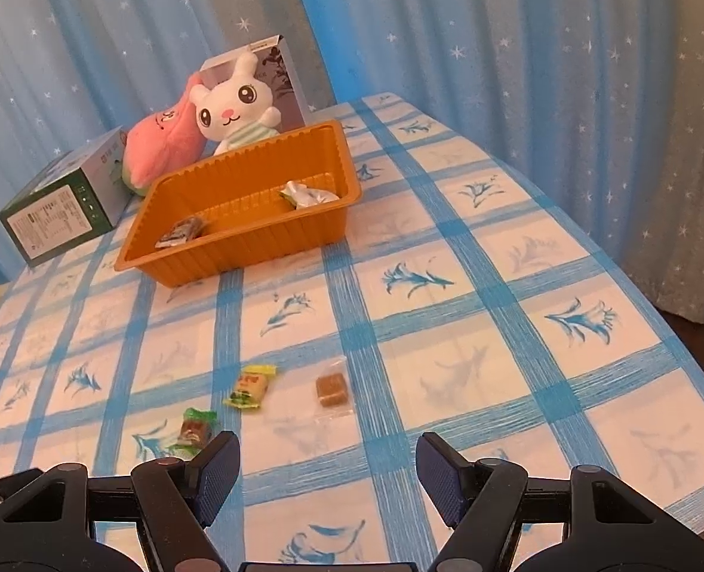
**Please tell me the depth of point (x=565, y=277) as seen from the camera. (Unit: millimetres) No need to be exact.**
Measured from the camera, point (x=565, y=277) is 353mm away.

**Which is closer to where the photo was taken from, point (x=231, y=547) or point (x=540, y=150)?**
Comparing how far point (x=231, y=547) and point (x=540, y=150) are from the camera, the nearer is point (x=231, y=547).

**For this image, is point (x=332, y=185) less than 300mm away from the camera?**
Nope

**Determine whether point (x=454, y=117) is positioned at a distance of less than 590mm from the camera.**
Nope

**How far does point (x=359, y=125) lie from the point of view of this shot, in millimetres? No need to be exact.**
The z-distance from the camera to point (x=359, y=125) is 731mm.

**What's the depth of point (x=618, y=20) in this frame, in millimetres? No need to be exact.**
The distance between the lens and point (x=618, y=20) is 698mm.

